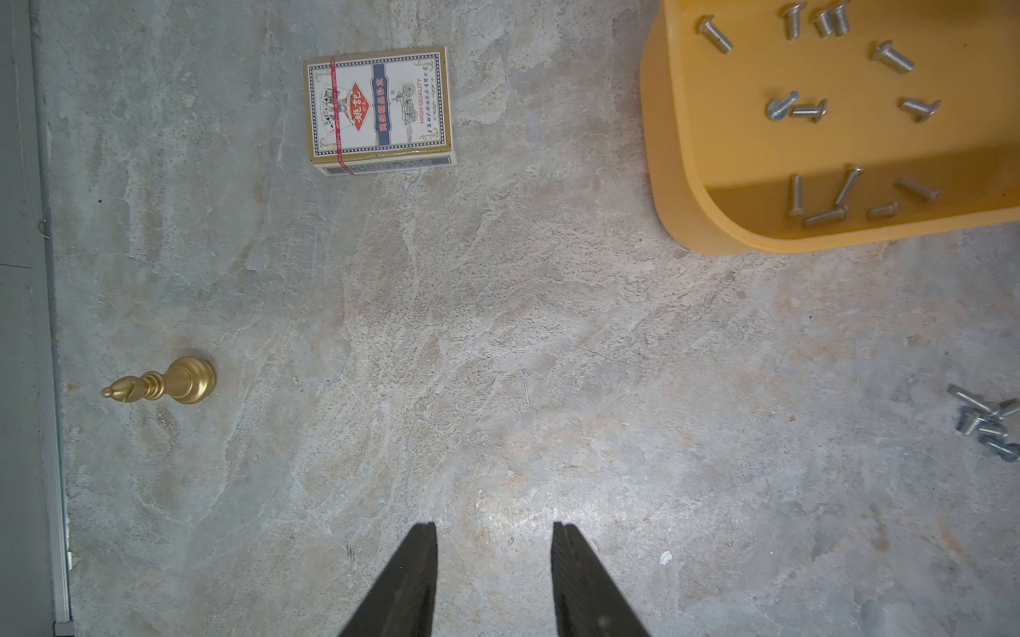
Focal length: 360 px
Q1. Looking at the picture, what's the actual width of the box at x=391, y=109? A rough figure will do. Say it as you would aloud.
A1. eighty-four millimetres

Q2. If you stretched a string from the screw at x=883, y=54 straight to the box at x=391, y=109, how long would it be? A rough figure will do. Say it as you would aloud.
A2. two hundred ninety-six millimetres

